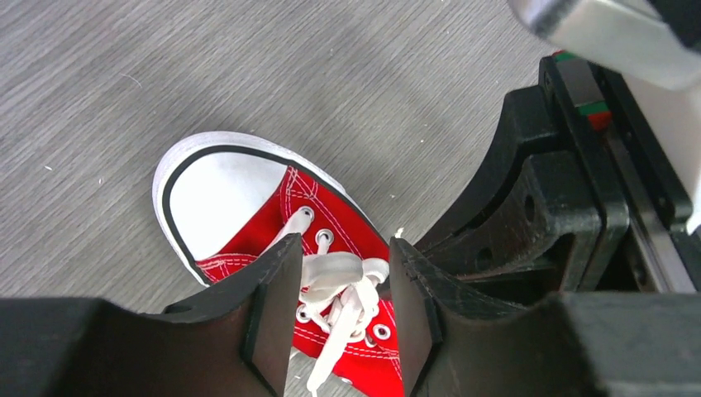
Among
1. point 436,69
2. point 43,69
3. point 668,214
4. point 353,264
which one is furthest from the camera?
point 436,69

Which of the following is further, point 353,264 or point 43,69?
point 43,69

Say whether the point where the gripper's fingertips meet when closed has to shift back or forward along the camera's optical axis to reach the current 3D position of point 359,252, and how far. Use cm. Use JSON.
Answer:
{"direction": "forward", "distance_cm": 4.9}

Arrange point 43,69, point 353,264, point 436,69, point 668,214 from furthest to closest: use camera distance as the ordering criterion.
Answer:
point 436,69
point 43,69
point 353,264
point 668,214

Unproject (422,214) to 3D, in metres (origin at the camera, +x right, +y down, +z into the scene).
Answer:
(0.051, 0.011, 0.256)

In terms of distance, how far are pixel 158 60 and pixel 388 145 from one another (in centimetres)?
15.0

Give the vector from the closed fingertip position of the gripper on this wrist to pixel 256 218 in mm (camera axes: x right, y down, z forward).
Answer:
(-45, -8, 33)

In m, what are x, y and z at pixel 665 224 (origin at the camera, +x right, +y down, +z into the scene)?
(0.070, 0.006, 0.079)

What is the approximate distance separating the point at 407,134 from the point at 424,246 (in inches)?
4.45

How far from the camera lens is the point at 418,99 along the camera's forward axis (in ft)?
0.827

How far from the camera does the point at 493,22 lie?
26.7cm

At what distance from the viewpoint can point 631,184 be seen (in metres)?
0.086

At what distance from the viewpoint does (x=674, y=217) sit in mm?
77

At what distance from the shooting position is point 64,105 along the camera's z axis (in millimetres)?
191

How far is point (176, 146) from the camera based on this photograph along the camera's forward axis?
18.0cm

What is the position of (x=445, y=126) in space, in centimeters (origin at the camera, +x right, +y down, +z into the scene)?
(6.9, -5.3, 25.9)

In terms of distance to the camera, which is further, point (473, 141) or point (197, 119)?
point (473, 141)

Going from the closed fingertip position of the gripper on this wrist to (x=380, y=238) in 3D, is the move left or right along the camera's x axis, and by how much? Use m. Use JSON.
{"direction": "right", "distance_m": 0.021}

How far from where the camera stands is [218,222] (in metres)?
0.175

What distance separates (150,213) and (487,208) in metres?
0.182

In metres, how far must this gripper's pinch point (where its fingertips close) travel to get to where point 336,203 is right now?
0.055

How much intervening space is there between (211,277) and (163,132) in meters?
0.090

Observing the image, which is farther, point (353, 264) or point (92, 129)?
point (92, 129)

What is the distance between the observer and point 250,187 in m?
0.180

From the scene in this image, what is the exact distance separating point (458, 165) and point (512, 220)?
164 millimetres

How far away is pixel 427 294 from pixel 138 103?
0.645 feet

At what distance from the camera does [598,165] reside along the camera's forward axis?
0.086 metres
